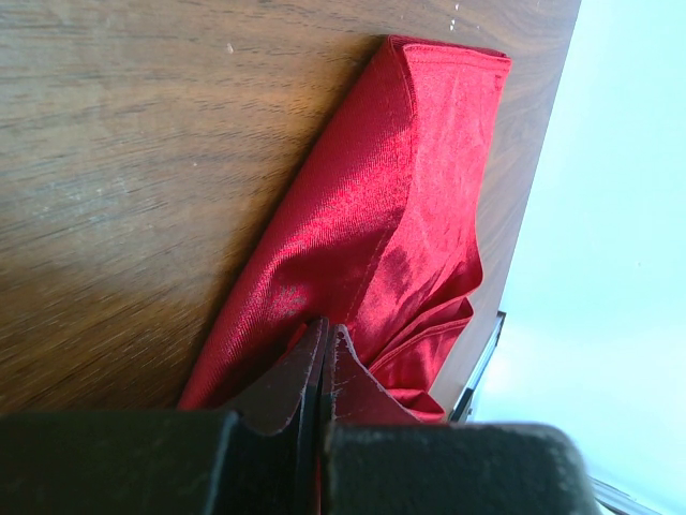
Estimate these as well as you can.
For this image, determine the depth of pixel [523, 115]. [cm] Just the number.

38

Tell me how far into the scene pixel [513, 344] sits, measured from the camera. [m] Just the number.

0.79

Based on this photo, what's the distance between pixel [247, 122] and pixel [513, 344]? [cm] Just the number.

79

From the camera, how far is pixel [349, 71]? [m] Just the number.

0.12

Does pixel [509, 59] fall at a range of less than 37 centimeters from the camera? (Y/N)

Y.

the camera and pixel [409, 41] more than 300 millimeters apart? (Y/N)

N.

